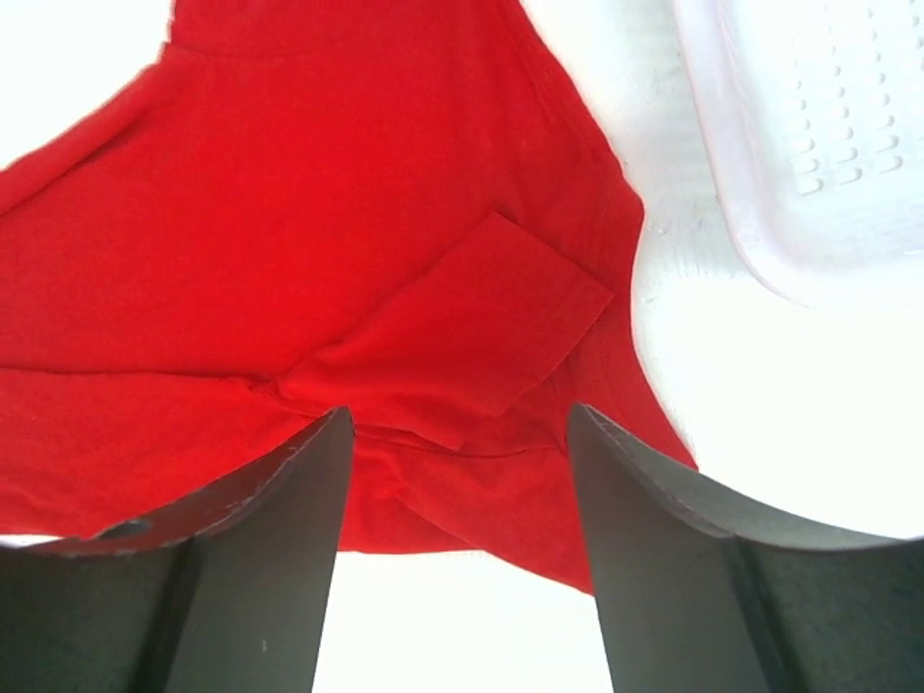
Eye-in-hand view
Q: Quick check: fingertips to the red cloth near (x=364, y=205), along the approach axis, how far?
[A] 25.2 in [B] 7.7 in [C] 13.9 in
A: B
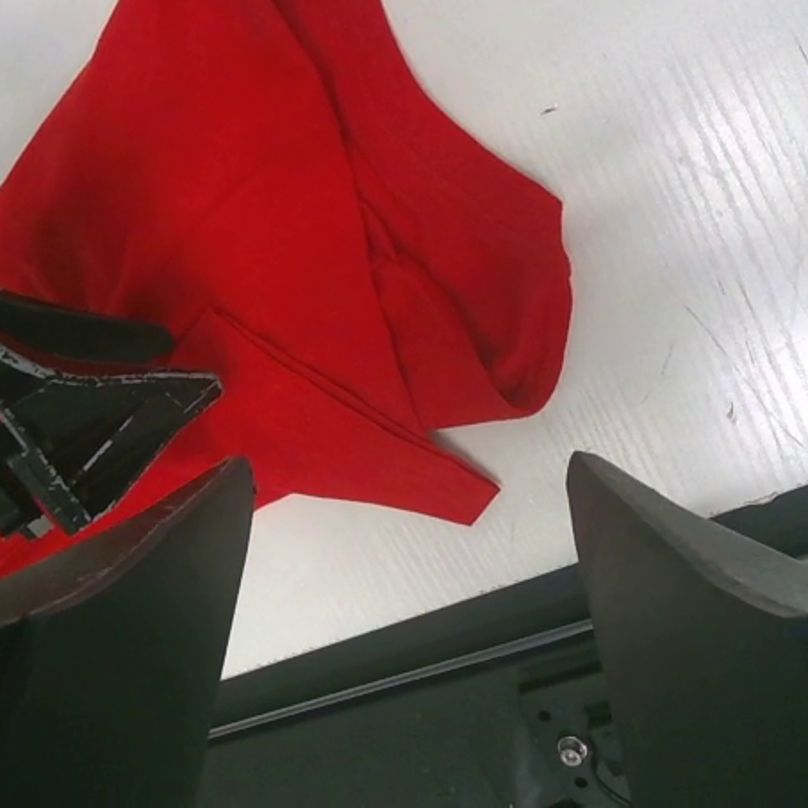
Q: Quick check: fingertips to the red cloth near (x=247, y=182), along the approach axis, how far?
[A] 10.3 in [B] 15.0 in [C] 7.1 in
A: C
